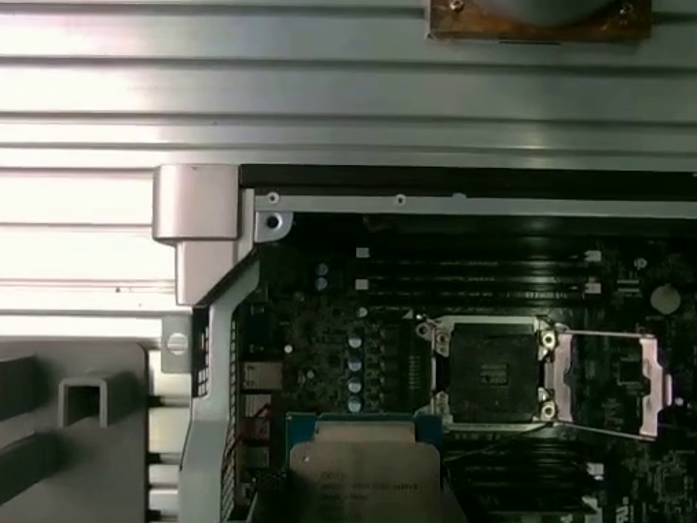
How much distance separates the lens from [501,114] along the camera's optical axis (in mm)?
394

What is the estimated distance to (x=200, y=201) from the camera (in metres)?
0.21

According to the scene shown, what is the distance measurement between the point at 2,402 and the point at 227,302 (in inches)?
8.32

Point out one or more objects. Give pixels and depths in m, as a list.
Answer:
- empty cpu socket (488, 372): 0.359 m

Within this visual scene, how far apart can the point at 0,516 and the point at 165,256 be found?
0.21 m

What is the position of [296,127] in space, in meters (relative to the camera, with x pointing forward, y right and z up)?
(0.389, -0.037, 0.095)

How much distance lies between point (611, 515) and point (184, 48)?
43.4 cm

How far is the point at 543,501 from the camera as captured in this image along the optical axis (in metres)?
0.35

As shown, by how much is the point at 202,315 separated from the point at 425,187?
10.5 centimetres

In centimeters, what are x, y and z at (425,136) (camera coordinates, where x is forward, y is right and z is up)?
(39.2, 5.4, 8.8)

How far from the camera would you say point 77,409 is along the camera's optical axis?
338mm

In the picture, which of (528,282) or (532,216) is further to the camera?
(528,282)

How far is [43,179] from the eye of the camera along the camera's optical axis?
0.38 metres

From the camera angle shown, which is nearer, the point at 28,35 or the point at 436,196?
the point at 436,196

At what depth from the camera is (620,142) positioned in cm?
39.5

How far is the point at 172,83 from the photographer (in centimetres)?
38.9

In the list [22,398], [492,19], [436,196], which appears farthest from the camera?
[492,19]

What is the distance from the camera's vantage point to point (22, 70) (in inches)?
15.18
